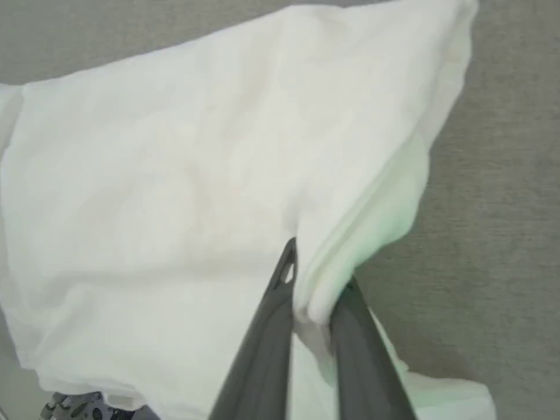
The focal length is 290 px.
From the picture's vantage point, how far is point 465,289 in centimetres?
12.0

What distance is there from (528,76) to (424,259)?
9.5 cm

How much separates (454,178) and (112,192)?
198 mm

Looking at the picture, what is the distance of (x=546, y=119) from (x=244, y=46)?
5.78 inches

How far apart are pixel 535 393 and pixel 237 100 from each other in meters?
0.196

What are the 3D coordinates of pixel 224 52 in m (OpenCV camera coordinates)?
(-0.029, -0.083, 0.155)

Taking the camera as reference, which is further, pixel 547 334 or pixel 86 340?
pixel 86 340

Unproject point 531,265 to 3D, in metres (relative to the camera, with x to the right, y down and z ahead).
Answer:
(0.108, 0.024, 0.110)

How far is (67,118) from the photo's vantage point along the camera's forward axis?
208 mm

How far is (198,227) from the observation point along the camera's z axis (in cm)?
16.9

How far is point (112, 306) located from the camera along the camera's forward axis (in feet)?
0.680

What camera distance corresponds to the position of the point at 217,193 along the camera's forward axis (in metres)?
0.166

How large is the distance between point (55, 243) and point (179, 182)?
0.353 ft

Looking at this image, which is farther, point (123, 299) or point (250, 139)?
point (123, 299)

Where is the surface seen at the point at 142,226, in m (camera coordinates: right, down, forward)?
(-0.083, 0.010, 0.184)

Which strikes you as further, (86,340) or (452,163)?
(86,340)

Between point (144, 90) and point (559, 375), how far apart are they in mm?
257

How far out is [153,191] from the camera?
0.599 ft

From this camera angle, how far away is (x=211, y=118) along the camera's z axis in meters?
0.165

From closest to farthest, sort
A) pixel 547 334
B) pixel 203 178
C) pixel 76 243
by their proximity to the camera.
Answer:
pixel 547 334
pixel 203 178
pixel 76 243

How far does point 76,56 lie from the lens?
233 mm

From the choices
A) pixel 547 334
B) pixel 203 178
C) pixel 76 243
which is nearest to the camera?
pixel 547 334

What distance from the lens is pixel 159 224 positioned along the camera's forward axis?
179 mm
